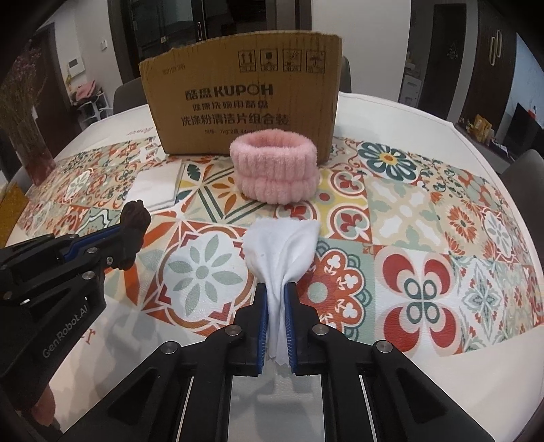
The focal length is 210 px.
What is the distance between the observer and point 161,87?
0.563ft

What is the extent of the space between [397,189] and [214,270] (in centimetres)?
21.0

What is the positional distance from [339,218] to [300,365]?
144 millimetres

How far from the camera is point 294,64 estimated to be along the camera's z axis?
5.53 inches

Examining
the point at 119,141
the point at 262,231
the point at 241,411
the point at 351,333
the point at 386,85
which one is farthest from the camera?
the point at 386,85

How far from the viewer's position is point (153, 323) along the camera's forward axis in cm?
13.0

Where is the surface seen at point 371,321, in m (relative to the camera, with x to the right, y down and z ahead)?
(0.067, 0.061, 0.128)

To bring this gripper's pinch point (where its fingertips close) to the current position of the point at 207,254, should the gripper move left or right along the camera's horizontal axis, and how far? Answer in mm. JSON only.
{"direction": "left", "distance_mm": 56}

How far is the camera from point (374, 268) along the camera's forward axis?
152mm

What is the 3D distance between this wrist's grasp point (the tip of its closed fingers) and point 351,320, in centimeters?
5.6

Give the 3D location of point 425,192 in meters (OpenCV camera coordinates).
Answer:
(0.183, -0.050, 0.204)

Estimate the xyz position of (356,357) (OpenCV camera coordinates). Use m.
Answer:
(0.029, 0.044, 0.062)

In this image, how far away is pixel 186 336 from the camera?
12.6cm

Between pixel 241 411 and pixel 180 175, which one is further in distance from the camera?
pixel 180 175

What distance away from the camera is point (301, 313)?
8.8 centimetres

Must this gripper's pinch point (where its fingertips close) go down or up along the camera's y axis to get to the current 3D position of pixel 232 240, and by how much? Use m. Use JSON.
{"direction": "up", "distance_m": 0.031}

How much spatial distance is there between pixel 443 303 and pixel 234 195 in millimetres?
221

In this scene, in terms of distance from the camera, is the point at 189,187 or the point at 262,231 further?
the point at 189,187

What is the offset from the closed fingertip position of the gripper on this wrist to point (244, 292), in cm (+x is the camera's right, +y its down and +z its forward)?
(-2.3, 0.6, 1.7)

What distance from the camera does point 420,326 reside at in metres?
0.12

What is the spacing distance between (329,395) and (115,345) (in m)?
0.17

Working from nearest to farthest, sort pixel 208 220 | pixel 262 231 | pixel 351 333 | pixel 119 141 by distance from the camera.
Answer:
1. pixel 351 333
2. pixel 262 231
3. pixel 208 220
4. pixel 119 141

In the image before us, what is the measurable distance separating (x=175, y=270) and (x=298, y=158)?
13.4cm

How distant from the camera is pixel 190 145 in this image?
24.1 centimetres

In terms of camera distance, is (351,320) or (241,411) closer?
(241,411)

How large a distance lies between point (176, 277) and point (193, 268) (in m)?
0.02

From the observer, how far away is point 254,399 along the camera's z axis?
0.332ft
